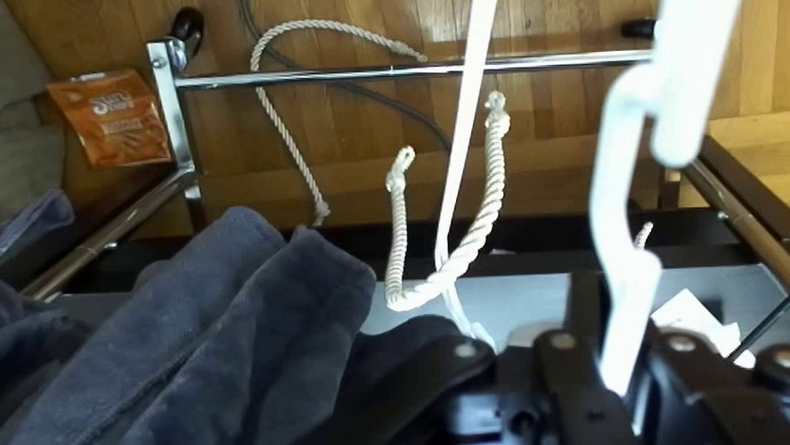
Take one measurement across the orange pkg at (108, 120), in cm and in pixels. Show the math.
Actual span: about 14.7 cm
Edge pixels: (97, 73), (120, 165)
Span in the image = sqrt((120 - 97)^2 + (165 - 73)^2) = 95 px
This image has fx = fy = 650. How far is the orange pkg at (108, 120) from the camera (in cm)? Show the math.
Distance from the camera = focal length * actual span / span in the image = 650 * 14.7 / 95 = 100.6 cm
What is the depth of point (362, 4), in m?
0.963
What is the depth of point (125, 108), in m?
1.010
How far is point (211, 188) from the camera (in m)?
1.081
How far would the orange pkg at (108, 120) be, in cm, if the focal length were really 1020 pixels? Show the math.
Distance from the camera = focal length * actual span / span in the image = 1020 * 14.7 / 95 = 157.8 cm
